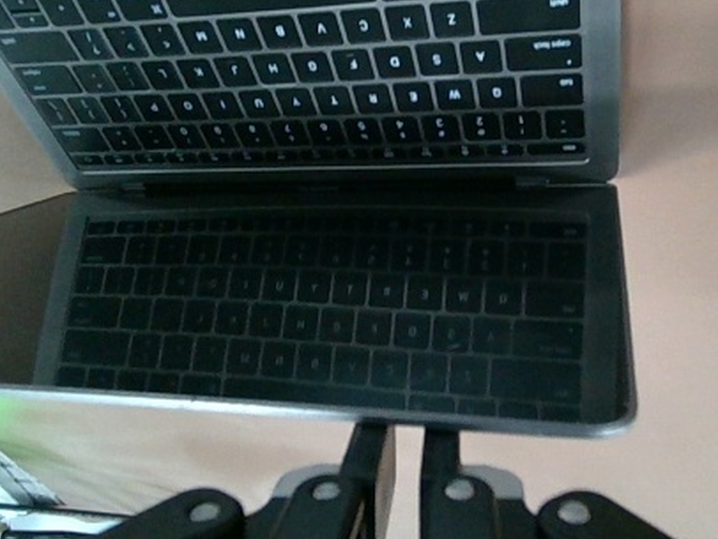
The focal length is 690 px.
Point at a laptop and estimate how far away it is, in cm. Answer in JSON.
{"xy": [294, 9], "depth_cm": 28.2}
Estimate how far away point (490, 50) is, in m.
0.283
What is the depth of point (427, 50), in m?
0.287
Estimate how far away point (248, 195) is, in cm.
36.1
